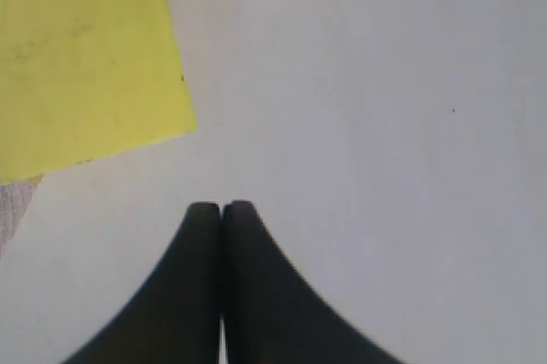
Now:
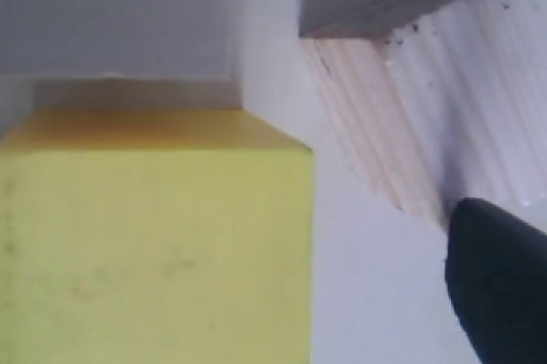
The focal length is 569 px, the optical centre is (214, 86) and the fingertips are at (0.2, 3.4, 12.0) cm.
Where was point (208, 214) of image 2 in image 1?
out of view
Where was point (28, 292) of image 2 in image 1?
out of view
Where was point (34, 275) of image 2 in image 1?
out of view
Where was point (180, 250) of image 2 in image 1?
[79, 19]
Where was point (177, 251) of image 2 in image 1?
[77, 19]
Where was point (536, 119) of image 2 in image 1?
out of view
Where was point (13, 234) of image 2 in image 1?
out of view
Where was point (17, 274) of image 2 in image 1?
out of view
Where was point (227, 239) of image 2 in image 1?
[107, 6]
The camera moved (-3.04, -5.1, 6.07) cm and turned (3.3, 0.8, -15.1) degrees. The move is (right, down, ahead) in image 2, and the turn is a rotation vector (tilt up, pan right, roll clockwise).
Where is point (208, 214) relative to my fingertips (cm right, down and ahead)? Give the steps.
Same point in image 1: out of view, so can't triangulate
Estimated depth ≈ 10.8 cm
Right of the camera = (x − centre x) × depth ÷ focal length = (208 − 214) × 10.8 ÷ 569 = -0.1 cm
Down from the camera = (y − centre y) × depth ÷ focal length = (214 − 86) × 10.8 ÷ 569 = 2.4 cm
From the fingertips = (right, down, depth) − fingertips = (-0.1, 2.4, 10.8) − (0.2, 3.4, 12.0) = (-0.3, -1.0, -1.2) cm
Between the fingers? maybe
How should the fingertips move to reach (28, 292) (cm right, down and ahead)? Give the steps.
Same point in image 1: out of view, so can't triangulate
Estimated depth ≈ 10.2 cm
Right of the camera = (x − centre x) × depth ÷ focal length = (28 − 214) × 10.2 ÷ 569 = -3.3 cm
Down from the camera = (y − centre y) × depth ÷ focal length = (292 − 86) × 10.2 ÷ 569 = 3.7 cm
From the fingertips = (right, down, depth) − fingertips = (-3.3, 3.7, 10.2) − (0.2, 3.4, 12.0) = (-3.5, 0.3, -1.8) cm
Between the fingers? maybe
